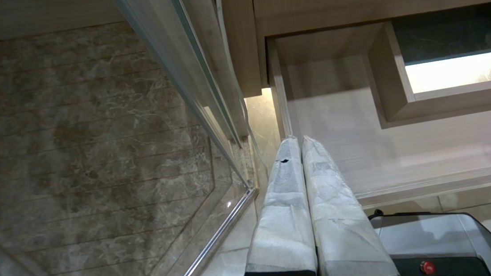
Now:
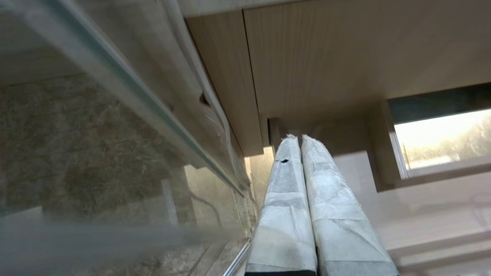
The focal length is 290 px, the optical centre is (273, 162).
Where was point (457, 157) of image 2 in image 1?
hidden
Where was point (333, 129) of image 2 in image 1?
[335, 66]
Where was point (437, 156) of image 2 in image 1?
hidden
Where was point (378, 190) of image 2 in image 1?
[382, 126]
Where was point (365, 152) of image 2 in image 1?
[368, 89]
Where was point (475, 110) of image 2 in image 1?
[484, 50]
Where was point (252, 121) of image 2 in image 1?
[249, 31]
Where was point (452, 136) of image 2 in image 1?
[459, 75]
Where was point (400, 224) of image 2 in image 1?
[406, 161]
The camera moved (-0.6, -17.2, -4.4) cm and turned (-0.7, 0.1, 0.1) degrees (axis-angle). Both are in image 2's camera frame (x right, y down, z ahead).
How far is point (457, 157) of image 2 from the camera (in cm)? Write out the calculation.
In image 1: hidden, so can't triangulate
Depth by eye ≈ 80.1 cm
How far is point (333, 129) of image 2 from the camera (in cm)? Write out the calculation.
In image 1: (335, 66)
Lens distortion: small
With the camera's turn undone = (335, 66) rotated by (0.7, -0.1, -0.1) degrees = (335, 62)
Disparity in y = 62 - 129 = -67 px
Pixels from centre = 62 - 162 = -100 px
Depth = (focal length * move down - pixels from centre * move ahead) / disparity = (290 * (-17.2) - (-100) * (-4.4)) / (-67) = (-4988 - 440) / (-67) = -5428 / (-67) = 81.0 cm
